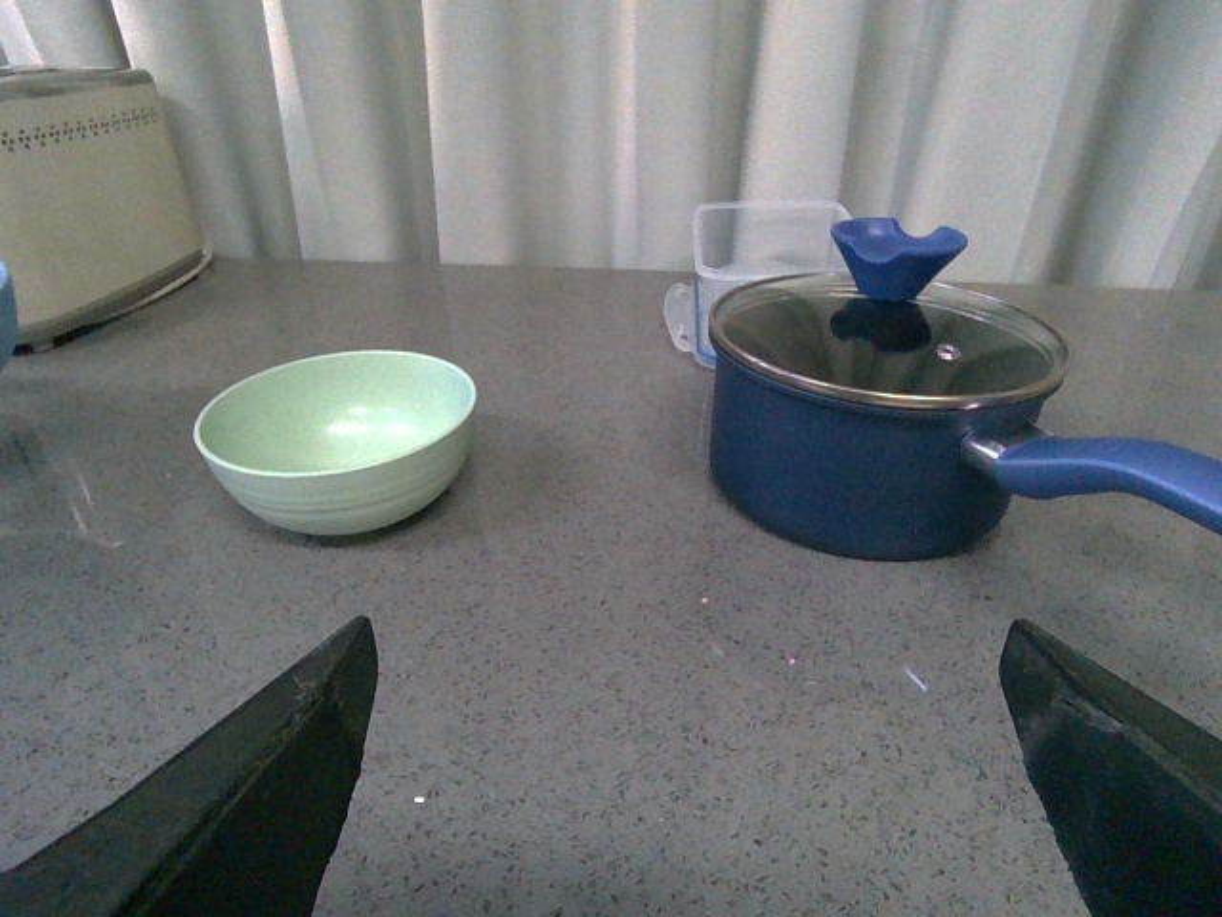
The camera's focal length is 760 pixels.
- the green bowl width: 126 mm
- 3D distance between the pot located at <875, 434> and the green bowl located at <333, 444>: 297 mm
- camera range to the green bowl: 440 mm
